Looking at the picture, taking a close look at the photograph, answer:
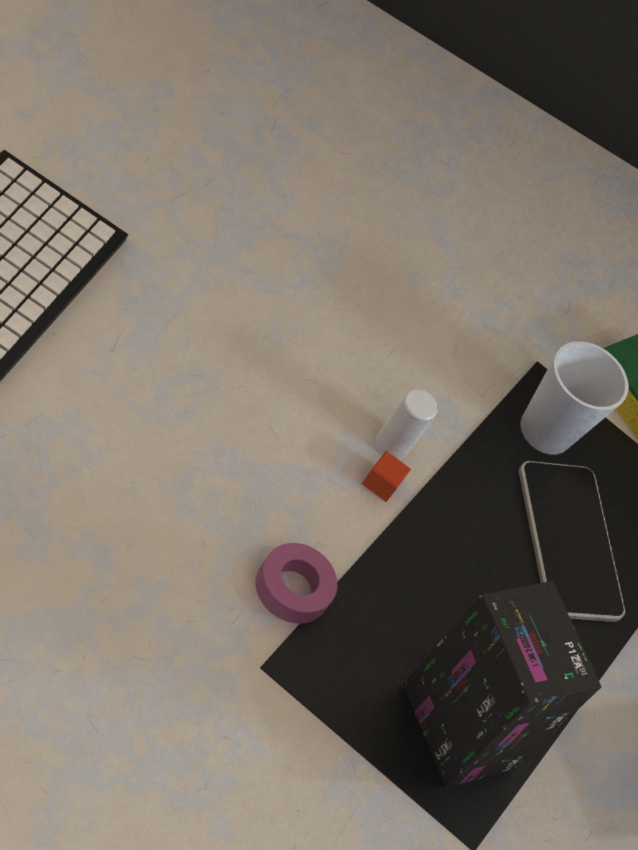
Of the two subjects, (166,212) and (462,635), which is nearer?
(462,635)

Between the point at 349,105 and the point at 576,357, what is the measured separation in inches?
14.32

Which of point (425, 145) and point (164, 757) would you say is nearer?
point (164, 757)

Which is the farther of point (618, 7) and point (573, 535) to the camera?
point (618, 7)

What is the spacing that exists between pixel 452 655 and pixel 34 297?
0.453 meters

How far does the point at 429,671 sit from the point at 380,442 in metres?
0.236

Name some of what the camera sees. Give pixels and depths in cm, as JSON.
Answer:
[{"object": "cylinder", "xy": [406, 423], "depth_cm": 167.0}]

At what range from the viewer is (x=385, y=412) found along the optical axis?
1.737 m

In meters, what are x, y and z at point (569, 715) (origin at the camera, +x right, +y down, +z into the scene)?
(0.186, 0.216, 1.499)

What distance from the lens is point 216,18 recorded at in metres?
1.931

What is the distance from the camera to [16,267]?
166.3cm

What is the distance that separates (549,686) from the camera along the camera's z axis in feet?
4.750

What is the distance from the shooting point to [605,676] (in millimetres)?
1666

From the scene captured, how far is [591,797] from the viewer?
1.596m

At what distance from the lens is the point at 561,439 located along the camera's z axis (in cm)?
175.1

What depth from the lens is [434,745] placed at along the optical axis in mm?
1558

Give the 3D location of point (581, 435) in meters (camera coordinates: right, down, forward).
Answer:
(0.228, 0.009, 1.750)

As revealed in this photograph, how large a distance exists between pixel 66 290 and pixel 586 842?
0.613 meters
